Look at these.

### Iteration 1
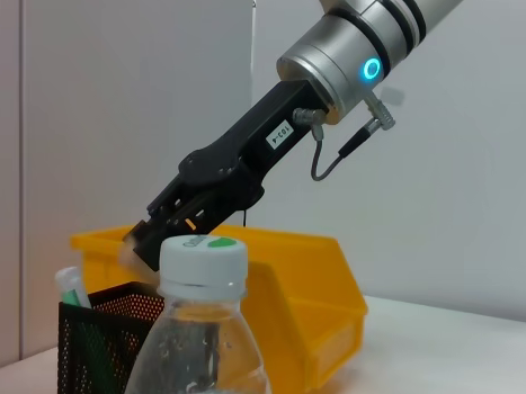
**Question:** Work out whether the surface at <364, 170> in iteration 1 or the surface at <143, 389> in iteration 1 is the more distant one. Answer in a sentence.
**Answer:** The surface at <364, 170> in iteration 1 is more distant.

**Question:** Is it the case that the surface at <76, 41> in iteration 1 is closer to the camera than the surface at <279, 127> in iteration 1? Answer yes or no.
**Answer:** No


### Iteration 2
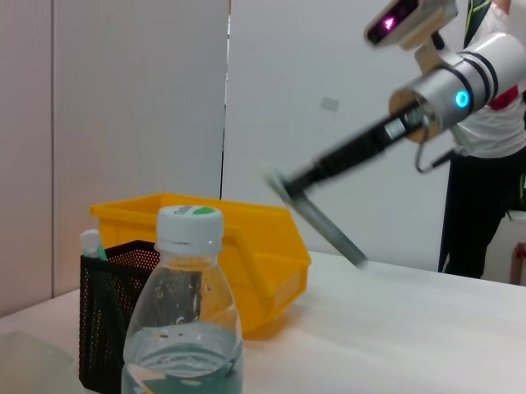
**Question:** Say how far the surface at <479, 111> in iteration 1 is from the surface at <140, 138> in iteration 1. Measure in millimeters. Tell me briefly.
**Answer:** ~403 mm

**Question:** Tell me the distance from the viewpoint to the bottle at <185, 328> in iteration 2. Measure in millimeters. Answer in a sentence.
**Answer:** The camera is 223 mm from the bottle at <185, 328> in iteration 2.


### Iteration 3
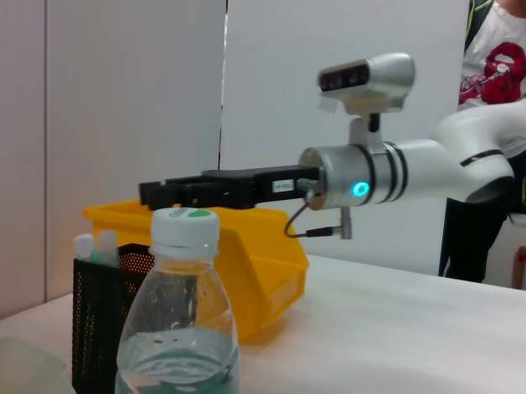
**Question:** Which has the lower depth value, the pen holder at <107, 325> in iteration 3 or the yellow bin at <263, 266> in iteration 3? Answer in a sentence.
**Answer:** The pen holder is nearer the lens.

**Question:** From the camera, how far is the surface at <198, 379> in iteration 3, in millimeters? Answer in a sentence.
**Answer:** That's 221 mm.

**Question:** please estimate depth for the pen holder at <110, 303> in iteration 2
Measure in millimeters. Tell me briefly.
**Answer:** About 388 mm.

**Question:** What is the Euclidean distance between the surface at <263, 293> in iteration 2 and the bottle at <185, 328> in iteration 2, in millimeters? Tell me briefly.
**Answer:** About 263 mm apart.

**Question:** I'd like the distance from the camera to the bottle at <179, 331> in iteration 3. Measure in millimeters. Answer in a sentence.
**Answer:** The bottle at <179, 331> in iteration 3 sits about 222 mm away.

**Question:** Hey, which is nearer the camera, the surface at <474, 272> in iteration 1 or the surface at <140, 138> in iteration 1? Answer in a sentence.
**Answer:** The surface at <140, 138> in iteration 1 is closer to the camera.

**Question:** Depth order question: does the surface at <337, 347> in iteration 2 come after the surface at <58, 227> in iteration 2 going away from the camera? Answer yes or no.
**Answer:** No

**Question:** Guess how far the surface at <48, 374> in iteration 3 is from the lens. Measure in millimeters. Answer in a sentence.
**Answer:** The depth is 361 mm.

